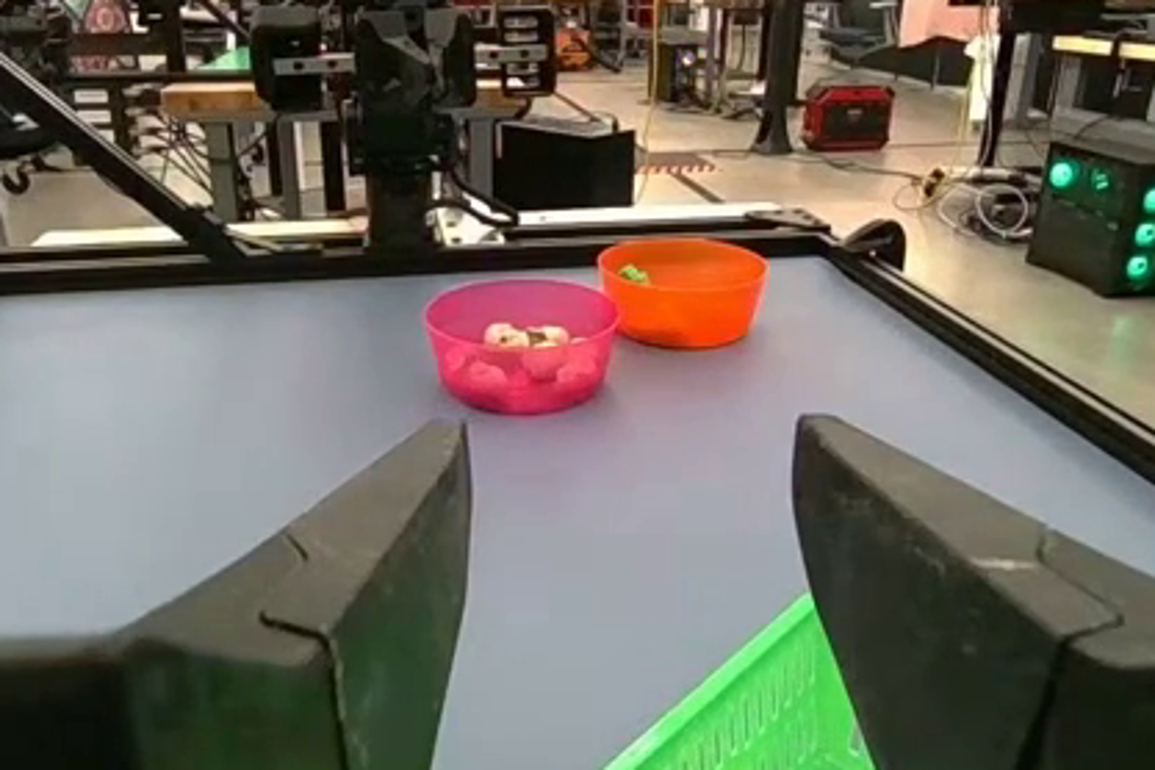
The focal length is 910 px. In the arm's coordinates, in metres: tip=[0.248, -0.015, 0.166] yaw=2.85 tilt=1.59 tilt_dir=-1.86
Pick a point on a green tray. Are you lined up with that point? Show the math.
Green tray: at (754, 740)
Spot straight below the gripper: below the image
Offset right in the image ≈ 0.051 m
Offset up in the image ≈ 0.108 m
Image right, in the arm's axes = (cos(yaw), sin(yaw)) = (cos(2.85), sin(2.85)) = (-0.958, 0.287)
Image up, in the arm's axes = (-sin(yaw), cos(yaw)) = (-0.287, -0.958)
Move = offset right × image right + offset up × image up = 0.051 × (-0.958, 0.287) + 0.108 × (-0.287, -0.958) = (-0.080, -0.089) m
Goal = tip + move = (0.248, -0.015) + (-0.080, -0.089) = (0.168, -0.104) m
Distance to move = √((-0.080)² + (-0.089)²) = 0.120 m
Lined up (within 0.02 m)? 0.120 ≥ 0.02, so no
